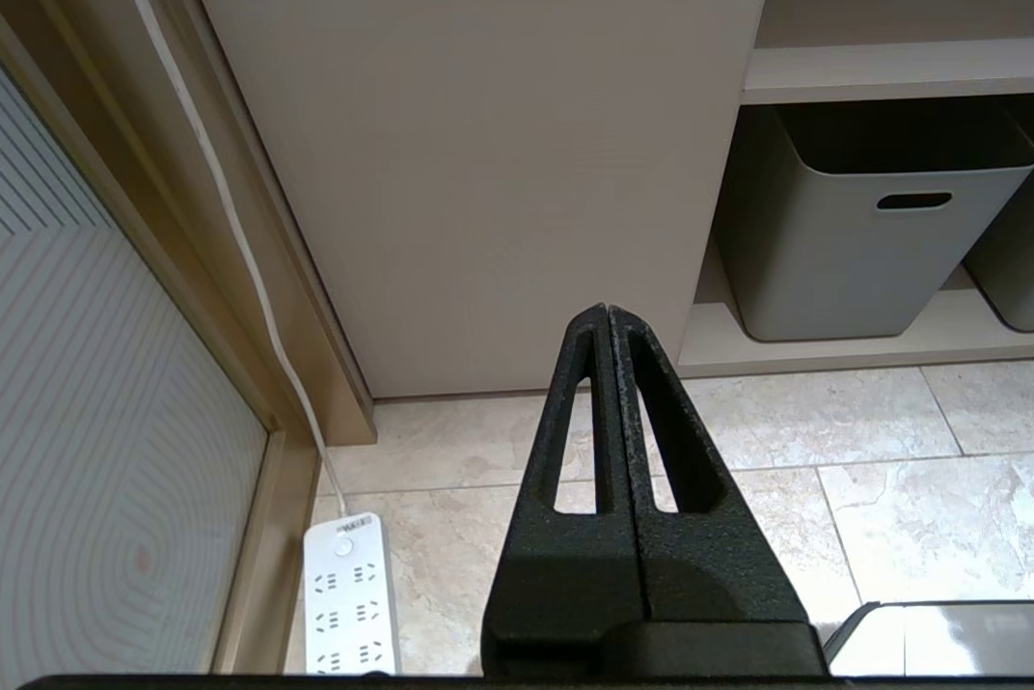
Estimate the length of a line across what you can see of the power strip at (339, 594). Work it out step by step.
True size ~ 9.6 cm
Edges: (305, 595), (391, 593)
Apparent size = sqrt((391 - 305)**2 + (595 - 593)**2) = 86 px
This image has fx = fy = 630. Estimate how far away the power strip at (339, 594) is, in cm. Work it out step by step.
Distance = focal length * true size / apparent size = 630 * 9.6 / 86 = 70.3 cm
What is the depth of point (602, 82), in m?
0.50
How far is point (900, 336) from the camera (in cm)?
87.2
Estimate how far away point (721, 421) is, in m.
0.84
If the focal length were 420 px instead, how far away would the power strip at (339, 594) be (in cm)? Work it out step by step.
Distance = focal length * true size / apparent size = 420 * 9.6 / 86 = 46.9 cm
